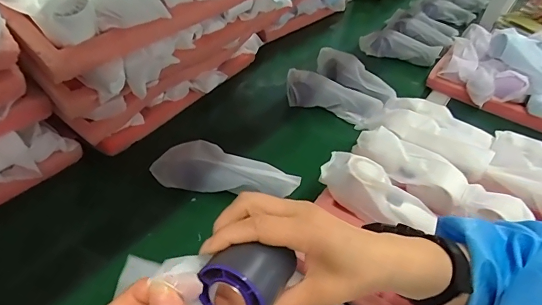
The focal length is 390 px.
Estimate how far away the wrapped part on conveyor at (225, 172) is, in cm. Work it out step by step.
Edges: (154, 161), (300, 182)
Physical size ≈ 21.0 cm
Apparent size = √((300 − 154)² + (182 − 161)²) = 148 px
Distance from the camera = focal length × physical size / apparent size = 390 × 21.0 / 148 = 55.3 cm
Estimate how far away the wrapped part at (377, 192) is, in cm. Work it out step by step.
Edges: (329, 159), (433, 233)
Physical size ≈ 16.9 cm
Apparent size = √((433 − 329)² + (233 − 159)²) = 128 px
Distance from the camera = focal length × physical size / apparent size = 390 × 16.9 / 128 = 51.5 cm
